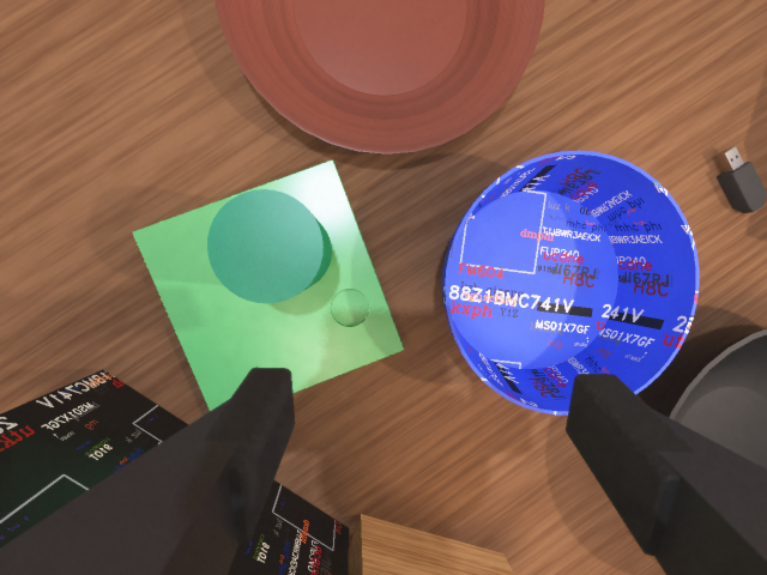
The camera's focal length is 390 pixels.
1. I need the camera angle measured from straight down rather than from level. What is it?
6 deg
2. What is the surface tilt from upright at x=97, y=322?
90 deg
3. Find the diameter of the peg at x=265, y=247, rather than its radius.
4.4 cm
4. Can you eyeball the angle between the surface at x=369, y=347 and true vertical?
90 deg
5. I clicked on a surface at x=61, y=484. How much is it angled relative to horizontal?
90 deg
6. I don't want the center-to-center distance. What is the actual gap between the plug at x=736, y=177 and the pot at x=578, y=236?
7.7 cm
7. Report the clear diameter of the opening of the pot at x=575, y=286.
12.2 cm
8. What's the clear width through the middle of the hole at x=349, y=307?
2.2 cm
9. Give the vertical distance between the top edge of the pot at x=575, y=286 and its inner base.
4.3 cm
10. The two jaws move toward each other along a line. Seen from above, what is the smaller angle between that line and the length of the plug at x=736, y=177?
57 deg
